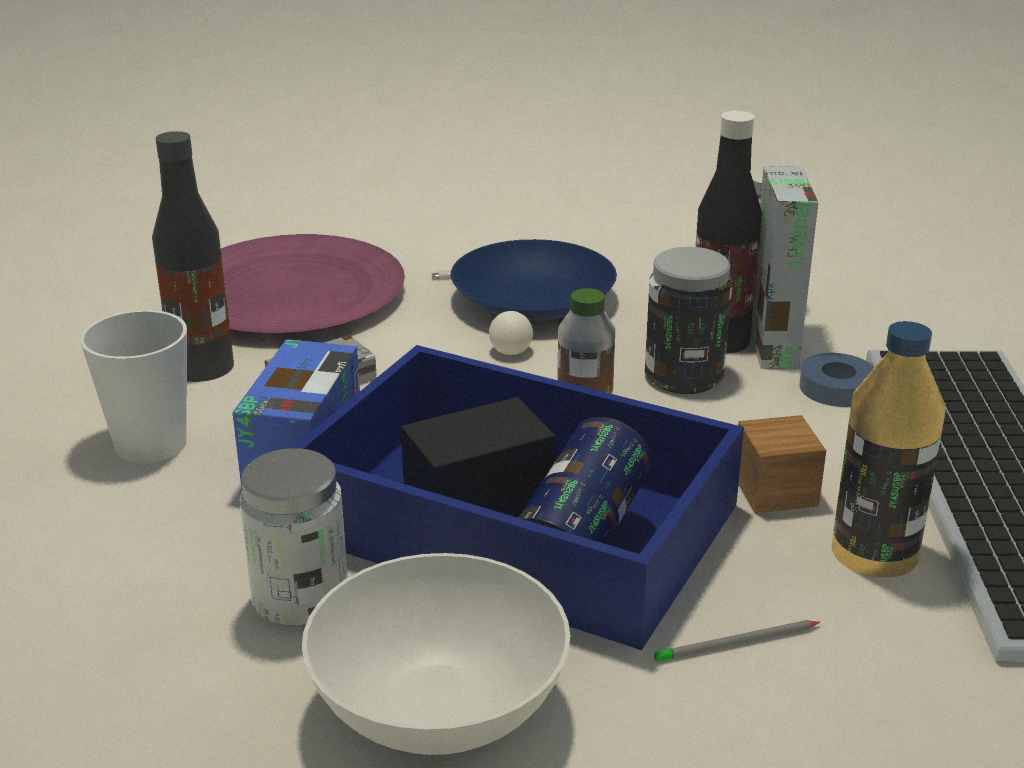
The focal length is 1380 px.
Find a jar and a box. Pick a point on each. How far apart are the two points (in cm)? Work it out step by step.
Jar: pixel (688, 320), depth ≈ 123.7 cm
Box: pixel (783, 266), depth ≈ 126.9 cm
Offset across the image ≈ 10.5 cm
Depth offset = 126.9 - 123.7 = 3.2 cm
Total distance = √(offset across the image² + depth offset²) = √(10.5² + 3.2²) = 11.0 cm
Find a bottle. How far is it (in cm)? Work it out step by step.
Pixel: (191, 262)
Edges: (172, 131), (203, 380)
Size in pixels = √((203 - 172)² + (380 - 131)²) = 251 px
Physical size ≈ 23.5 cm
Depth = focal length · physical size / size in pixels = 1380 · 23.5 / 251 = 129.2 cm
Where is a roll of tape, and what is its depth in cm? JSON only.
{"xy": [833, 377], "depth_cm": 130.3}
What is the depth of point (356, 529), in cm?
105.2
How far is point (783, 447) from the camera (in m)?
1.10
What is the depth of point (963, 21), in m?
2.39
